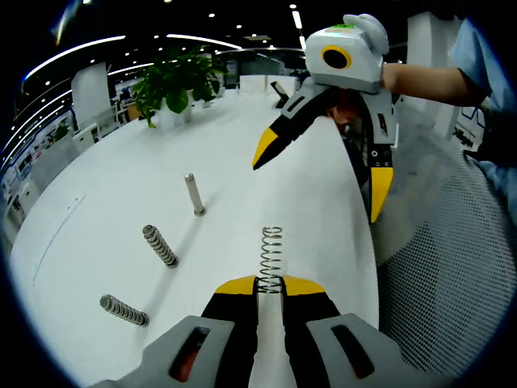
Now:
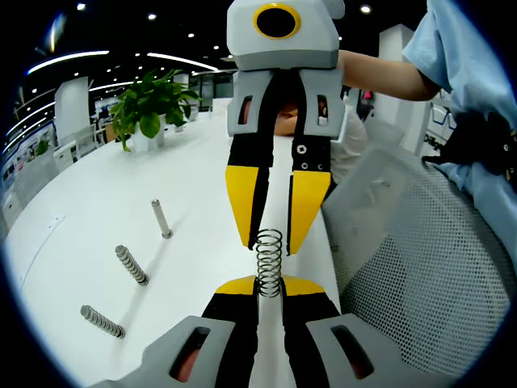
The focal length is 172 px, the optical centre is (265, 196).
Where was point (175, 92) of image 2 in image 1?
[202, 67]
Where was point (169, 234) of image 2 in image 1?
[202, 211]
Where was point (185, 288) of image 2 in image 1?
[220, 271]
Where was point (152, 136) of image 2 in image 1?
[179, 111]
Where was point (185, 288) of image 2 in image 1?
[220, 270]
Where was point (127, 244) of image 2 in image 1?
[155, 223]
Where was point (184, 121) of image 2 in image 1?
[213, 96]
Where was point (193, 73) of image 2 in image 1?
[216, 52]
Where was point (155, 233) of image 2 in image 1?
[187, 210]
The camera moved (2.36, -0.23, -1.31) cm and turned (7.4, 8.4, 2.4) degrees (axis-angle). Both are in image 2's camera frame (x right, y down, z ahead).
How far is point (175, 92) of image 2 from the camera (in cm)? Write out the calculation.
In image 1: (202, 67)
Lens distortion: too large to triangulate
Estimated depth ≈ 44.1 cm
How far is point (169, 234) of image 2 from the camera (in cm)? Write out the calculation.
In image 1: (202, 211)
Lens distortion: too large to triangulate
Estimated depth ≈ 21.6 cm
